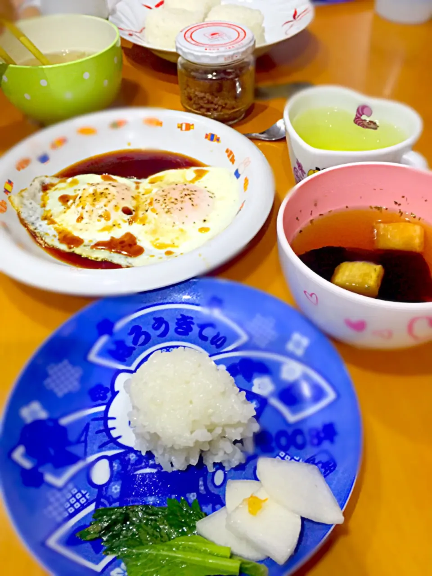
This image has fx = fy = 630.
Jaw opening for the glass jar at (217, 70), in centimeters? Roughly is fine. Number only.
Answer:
6
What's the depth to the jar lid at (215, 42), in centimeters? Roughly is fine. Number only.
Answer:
49
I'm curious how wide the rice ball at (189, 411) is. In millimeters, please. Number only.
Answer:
64
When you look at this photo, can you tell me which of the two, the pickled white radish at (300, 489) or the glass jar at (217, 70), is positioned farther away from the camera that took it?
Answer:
glass jar
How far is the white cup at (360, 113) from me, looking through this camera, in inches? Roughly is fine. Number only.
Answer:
18
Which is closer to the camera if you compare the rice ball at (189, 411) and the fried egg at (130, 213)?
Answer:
rice ball
